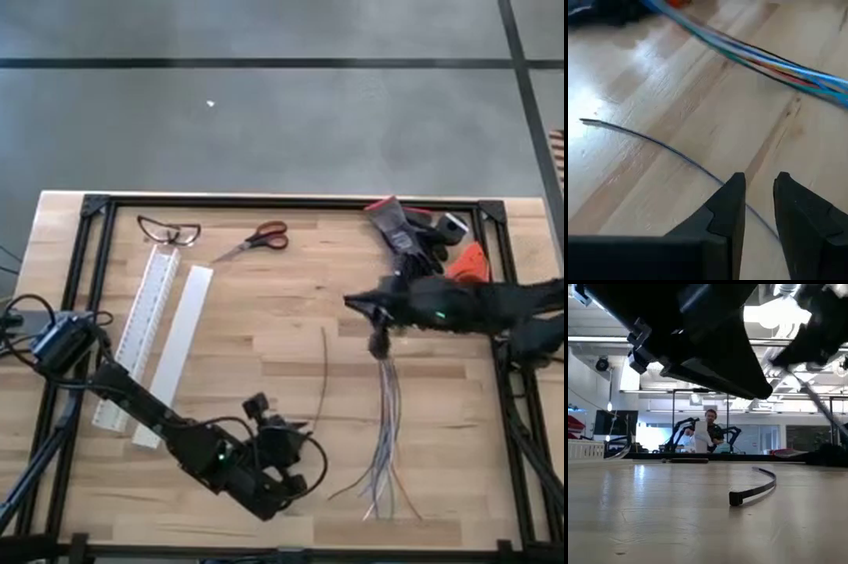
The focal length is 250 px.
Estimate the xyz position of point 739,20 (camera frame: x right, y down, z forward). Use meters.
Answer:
(0.047, -0.176, 0.367)

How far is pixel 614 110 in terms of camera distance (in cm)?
29.2

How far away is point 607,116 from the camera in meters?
0.287

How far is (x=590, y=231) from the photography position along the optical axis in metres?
0.202

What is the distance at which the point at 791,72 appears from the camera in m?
0.269

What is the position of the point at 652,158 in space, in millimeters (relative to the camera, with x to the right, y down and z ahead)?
(-50, 17, 234)

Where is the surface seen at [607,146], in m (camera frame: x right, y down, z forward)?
(-0.097, 0.006, 0.256)

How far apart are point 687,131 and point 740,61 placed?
117 mm

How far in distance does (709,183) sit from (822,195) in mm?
87

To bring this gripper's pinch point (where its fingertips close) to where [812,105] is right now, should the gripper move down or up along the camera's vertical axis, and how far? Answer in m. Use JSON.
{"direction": "up", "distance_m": 0.053}

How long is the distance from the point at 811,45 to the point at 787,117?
4.84 inches

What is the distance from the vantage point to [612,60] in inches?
14.23

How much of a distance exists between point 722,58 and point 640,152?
15.4cm

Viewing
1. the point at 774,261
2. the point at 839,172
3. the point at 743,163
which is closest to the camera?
the point at 774,261

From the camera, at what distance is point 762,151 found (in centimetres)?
21.2

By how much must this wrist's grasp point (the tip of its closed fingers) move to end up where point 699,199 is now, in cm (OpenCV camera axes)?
(-2.8, 2.6, 8.9)

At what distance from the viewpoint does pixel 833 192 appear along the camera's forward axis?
0.175 m

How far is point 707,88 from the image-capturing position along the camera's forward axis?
281 mm

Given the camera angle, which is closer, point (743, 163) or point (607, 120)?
point (743, 163)

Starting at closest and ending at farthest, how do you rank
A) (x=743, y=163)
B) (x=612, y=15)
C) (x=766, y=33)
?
1. (x=743, y=163)
2. (x=766, y=33)
3. (x=612, y=15)

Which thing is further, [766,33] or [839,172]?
[766,33]

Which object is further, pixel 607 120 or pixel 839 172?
pixel 607 120

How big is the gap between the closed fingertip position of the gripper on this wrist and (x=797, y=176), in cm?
9.6

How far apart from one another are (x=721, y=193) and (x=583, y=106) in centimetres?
27.3

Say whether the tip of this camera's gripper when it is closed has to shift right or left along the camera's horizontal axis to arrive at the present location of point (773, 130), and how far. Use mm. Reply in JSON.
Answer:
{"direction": "right", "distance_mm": 37}

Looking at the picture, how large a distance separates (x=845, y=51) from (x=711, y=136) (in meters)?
0.185

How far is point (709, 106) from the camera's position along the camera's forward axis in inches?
10.32
